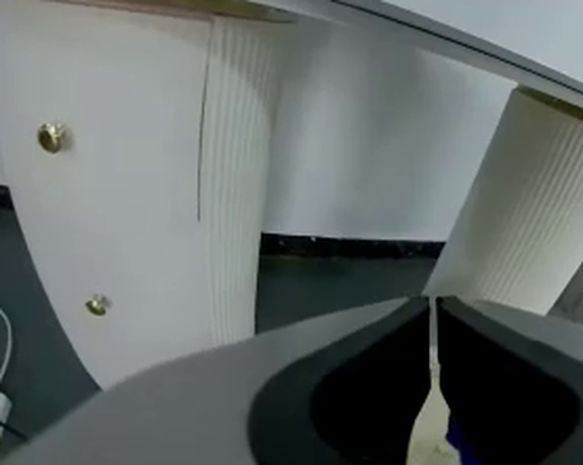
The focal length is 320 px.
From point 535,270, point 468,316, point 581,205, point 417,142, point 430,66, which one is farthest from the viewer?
point 417,142

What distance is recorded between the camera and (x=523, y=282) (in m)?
0.522

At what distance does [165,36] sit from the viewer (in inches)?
9.94

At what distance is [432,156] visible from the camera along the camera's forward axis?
0.873 meters

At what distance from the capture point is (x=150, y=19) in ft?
0.780

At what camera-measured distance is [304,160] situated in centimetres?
86.3

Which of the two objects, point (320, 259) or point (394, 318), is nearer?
point (394, 318)

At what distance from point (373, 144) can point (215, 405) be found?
845 mm

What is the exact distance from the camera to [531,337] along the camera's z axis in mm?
69

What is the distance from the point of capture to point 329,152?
0.850 meters

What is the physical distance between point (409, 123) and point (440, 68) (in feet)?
0.585

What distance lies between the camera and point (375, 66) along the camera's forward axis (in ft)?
2.264

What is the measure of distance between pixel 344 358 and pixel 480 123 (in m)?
0.965

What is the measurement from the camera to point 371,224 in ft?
3.392

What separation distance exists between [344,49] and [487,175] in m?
0.447

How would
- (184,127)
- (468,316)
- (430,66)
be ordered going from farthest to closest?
1. (430,66)
2. (184,127)
3. (468,316)

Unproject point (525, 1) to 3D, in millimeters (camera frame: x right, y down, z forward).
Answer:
(582, -614, 533)

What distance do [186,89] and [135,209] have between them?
0.460 feet

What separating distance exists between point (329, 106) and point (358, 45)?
170 millimetres

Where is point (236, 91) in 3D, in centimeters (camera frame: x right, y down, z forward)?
(-6.7, -14.8, 34.2)

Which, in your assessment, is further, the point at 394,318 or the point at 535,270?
the point at 535,270

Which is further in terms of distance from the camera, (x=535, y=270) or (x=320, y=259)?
(x=320, y=259)

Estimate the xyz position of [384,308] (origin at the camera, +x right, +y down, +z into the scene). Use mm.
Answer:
(28, 25, 103)
